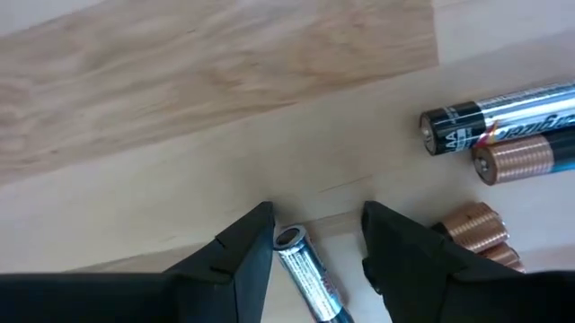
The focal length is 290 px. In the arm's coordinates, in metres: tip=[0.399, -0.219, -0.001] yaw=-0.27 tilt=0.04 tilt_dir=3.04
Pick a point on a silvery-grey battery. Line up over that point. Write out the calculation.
Silvery-grey battery: pixel (305, 270)
Spot straight below the gripper: (316, 215)
Gap right in the picture ≈ -0.005 m
Gap up in the picture ≈ -0.015 m
Picture right, in the arm's axes = (cos(yaw), sin(yaw)) = (cos(-0.27), sin(-0.27)) = (0.964, -0.267)
Picture up, in the arm's axes = (-sin(yaw), cos(yaw)) = (0.267, 0.964)
Move = gap right × picture right + gap up × picture up = -0.005 × (0.964, -0.267) + (-0.015) × (0.267, 0.964) = (-0.009, -0.013) m
New position = tip + move = (0.399, -0.219) + (-0.009, -0.013) = (0.390, -0.232) m
Distance to move = √((-0.009)² + (-0.013)²) = 0.016 m
Lined up to begin with (within 0.02 m)? 0.016 < 0.02, so yes
